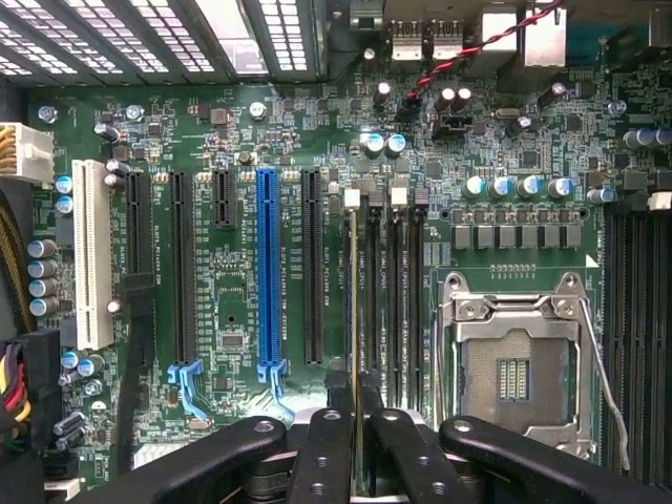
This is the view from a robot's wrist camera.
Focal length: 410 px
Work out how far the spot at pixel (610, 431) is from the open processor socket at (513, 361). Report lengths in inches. 2.2 inches.
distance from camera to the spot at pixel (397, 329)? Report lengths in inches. 7.7 inches.
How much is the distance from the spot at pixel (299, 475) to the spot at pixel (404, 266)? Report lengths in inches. 5.1 inches.
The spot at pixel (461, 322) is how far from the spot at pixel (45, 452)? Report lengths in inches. 8.2 inches.
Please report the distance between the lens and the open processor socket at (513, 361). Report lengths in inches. 7.7 inches.
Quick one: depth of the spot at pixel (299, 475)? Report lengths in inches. 3.1 inches.
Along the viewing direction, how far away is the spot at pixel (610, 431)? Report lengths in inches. 7.7 inches.
